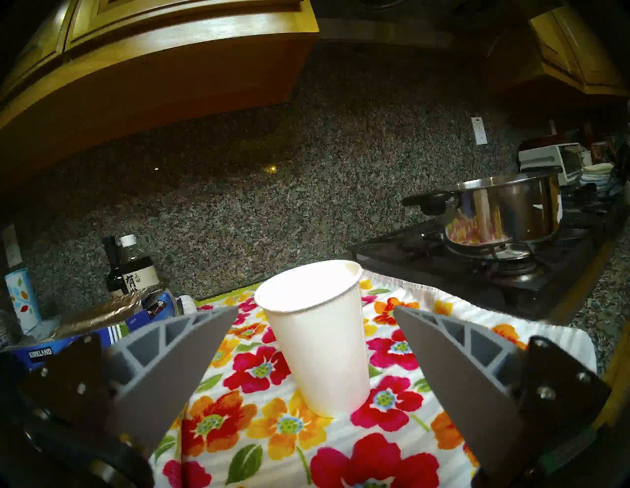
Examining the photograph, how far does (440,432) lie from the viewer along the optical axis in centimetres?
13.3

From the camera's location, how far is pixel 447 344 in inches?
2.80

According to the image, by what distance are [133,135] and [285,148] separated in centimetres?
39.4

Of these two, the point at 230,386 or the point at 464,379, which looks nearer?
the point at 464,379

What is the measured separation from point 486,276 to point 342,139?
0.554 m

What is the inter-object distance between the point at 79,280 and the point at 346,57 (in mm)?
982

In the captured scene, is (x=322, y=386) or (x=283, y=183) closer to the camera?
(x=322, y=386)

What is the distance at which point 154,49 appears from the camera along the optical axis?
0.963 feet

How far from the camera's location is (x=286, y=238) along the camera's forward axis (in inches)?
26.10

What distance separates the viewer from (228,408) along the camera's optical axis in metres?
0.204

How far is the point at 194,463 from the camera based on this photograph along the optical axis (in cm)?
14.7

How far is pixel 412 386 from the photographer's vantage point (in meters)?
0.182

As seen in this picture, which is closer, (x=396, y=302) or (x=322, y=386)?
(x=322, y=386)

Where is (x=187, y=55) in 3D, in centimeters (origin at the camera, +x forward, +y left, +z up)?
(33.6, 21.1, 31.6)

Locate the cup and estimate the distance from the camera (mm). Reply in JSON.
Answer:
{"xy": [317, 341], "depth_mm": 151}

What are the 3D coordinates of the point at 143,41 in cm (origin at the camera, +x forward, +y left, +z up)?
(28.5, 26.8, 32.0)

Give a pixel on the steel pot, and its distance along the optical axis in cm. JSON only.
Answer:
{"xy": [504, 212], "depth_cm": 27.6}

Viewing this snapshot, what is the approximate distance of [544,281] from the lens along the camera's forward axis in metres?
0.223

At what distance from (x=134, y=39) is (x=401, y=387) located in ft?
1.885
